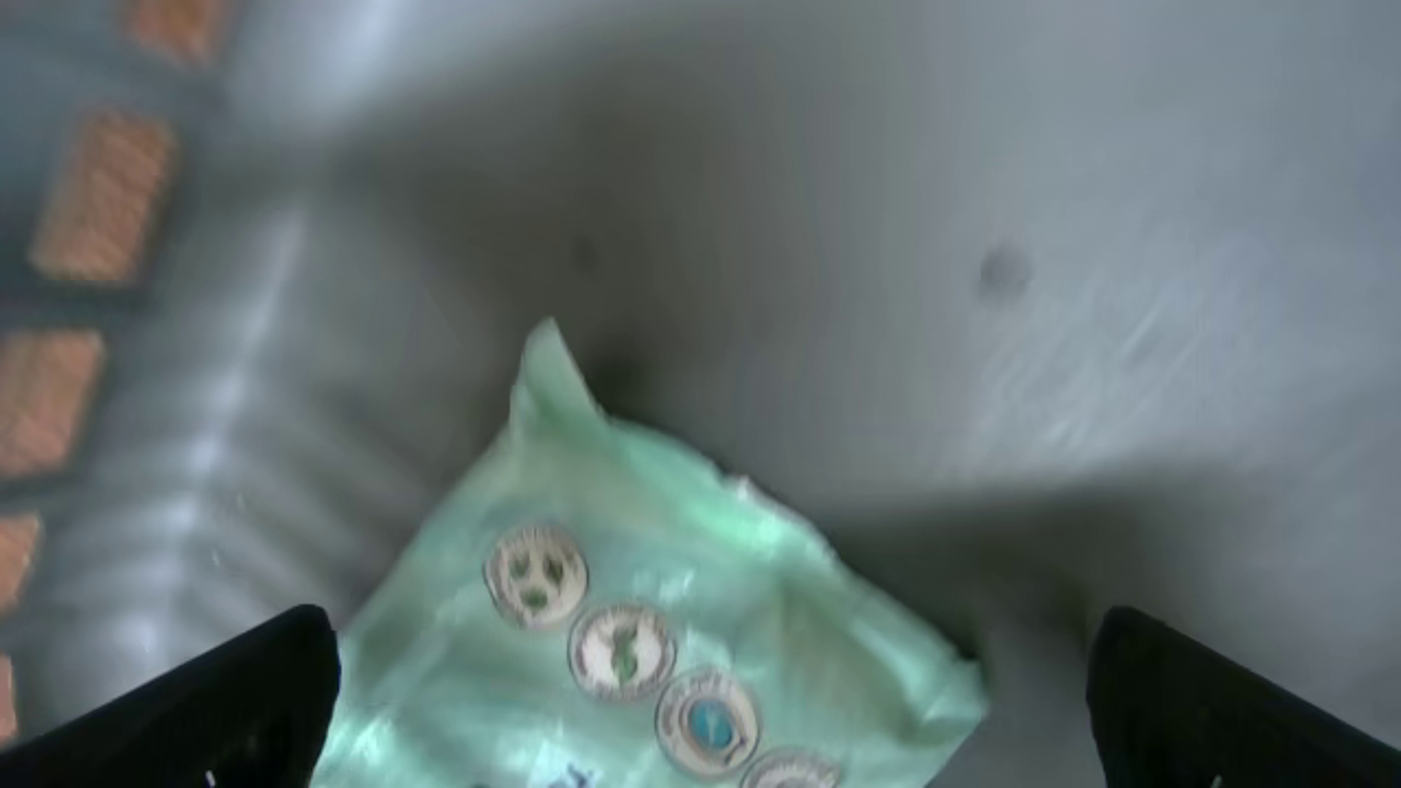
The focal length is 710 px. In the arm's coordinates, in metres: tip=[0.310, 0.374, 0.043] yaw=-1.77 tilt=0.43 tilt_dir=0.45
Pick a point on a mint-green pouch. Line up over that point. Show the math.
Mint-green pouch: at (620, 633)
Where the gripper would land: (708, 630)
Error right in the picture: about -0.013 m
Error up in the picture: about -0.002 m
Picture right, in the arm's axes = (cos(yaw), sin(yaw)) = (cos(-1.77), sin(-1.77)) = (-0.198, -0.980)
Picture up, in the arm's axes = (-sin(yaw), cos(yaw)) = (0.980, -0.198)
Move = error right * picture right + error up * picture up = -0.013 * (-0.198, -0.980) + (-0.002) * (0.980, -0.198) = (0.001, 0.013) m
Goal = tip + move = (0.310, 0.374) + (0.001, 0.013) = (0.311, 0.387) m
Length of the move = sqrt(0.001^2 + 0.013^2) = 0.013 m
Lined up before the move (within 0.02 m)? 0.013 < 0.02, so yes
